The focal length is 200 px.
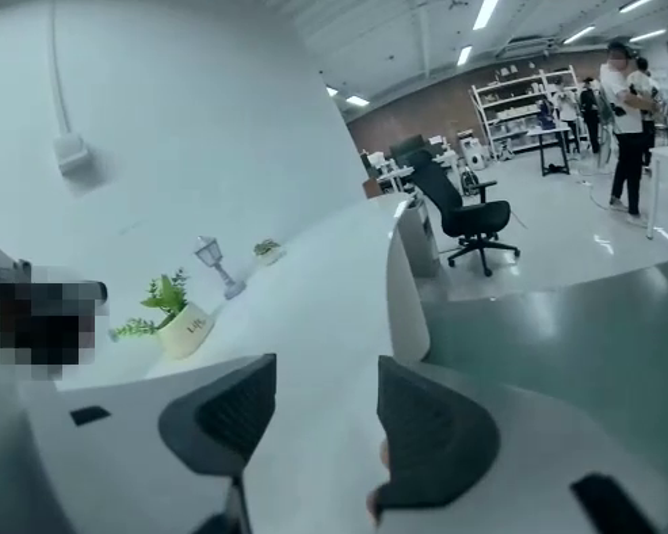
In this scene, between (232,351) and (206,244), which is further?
(206,244)

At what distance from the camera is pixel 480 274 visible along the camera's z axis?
5.116ft

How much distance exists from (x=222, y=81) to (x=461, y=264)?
2.212 meters

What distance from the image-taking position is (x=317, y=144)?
1236 mm

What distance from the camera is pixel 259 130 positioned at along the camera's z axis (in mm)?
823

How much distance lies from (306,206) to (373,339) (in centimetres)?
93.0

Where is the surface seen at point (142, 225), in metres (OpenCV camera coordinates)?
(-0.525, -0.108, 0.430)

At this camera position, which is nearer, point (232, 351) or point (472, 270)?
point (232, 351)

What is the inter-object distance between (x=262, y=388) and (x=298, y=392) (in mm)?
146

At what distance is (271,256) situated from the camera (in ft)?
2.107

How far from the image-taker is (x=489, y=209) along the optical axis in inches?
54.92

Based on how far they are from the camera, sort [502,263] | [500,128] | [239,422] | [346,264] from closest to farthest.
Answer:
[239,422] < [346,264] < [502,263] < [500,128]

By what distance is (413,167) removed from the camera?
5.325 feet

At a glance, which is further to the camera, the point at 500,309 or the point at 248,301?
the point at 500,309

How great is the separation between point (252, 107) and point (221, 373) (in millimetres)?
1153

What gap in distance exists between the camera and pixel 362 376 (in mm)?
195

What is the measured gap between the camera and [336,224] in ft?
2.396

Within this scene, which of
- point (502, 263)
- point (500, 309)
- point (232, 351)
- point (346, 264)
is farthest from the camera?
point (502, 263)

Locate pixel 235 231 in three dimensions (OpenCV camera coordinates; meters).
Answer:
(-0.355, -0.127, 0.683)

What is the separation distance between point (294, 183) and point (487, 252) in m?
1.863

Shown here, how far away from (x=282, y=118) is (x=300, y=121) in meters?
0.174

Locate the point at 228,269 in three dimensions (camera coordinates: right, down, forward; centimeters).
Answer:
(-35.6, 0.9, 64.4)

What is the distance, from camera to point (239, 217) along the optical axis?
70.4 cm
